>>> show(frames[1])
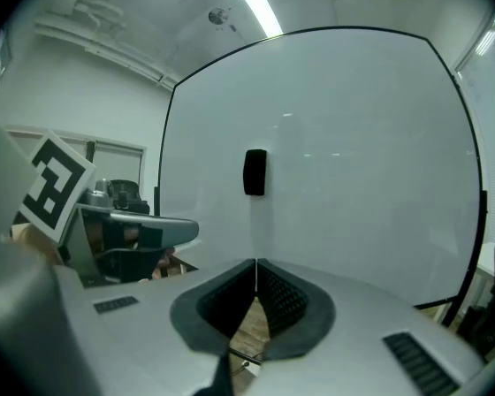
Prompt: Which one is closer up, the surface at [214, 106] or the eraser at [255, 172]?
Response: Should be the eraser at [255, 172].

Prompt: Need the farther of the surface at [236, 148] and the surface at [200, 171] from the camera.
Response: Farther: the surface at [200, 171]

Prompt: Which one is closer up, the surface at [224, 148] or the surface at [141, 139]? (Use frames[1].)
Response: The surface at [224, 148] is in front.

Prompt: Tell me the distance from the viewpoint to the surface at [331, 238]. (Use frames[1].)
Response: It's about 25.1 centimeters away.

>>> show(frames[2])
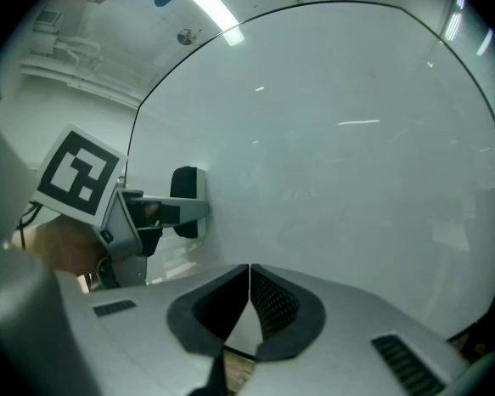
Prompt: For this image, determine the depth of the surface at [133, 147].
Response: About 39.5 centimeters from the camera.

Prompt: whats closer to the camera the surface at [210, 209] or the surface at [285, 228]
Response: That would be the surface at [285, 228].

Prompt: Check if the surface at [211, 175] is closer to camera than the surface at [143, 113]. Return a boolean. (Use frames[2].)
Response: true

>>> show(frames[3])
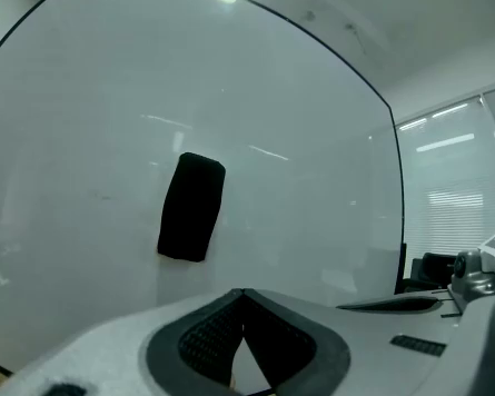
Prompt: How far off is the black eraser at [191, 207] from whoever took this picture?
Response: The camera is 17.2 centimeters from the black eraser at [191, 207].

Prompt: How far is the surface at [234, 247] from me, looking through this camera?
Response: Around 19.8 centimeters.

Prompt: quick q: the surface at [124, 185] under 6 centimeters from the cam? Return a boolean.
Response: false

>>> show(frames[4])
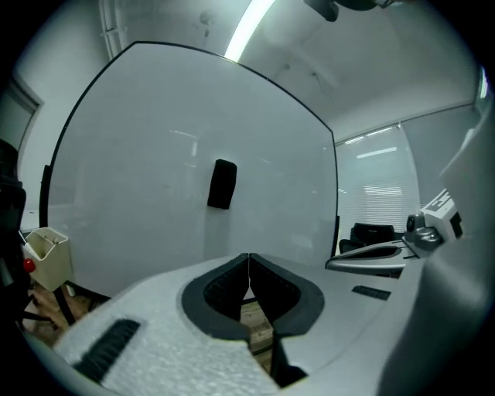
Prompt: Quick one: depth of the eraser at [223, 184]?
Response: 25.8 centimeters.

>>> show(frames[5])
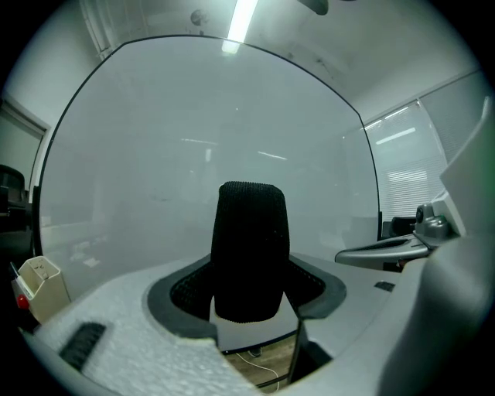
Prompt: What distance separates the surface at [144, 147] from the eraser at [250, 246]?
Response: roughly 18.4 centimeters

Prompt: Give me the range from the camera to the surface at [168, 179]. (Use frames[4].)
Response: It's about 22.1 centimeters away.

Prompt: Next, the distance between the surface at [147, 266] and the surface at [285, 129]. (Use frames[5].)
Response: 31.7 centimeters

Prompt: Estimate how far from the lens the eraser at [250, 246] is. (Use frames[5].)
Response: It's about 8.2 centimeters away.

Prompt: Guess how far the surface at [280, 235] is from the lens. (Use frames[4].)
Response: About 36.0 centimeters from the camera.

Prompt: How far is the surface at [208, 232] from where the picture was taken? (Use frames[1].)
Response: Its depth is about 41.3 centimeters.

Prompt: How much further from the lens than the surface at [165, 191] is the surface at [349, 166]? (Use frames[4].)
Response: About 110.8 centimeters further away.

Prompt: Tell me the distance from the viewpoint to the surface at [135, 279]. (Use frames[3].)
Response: About 14.6 centimeters.

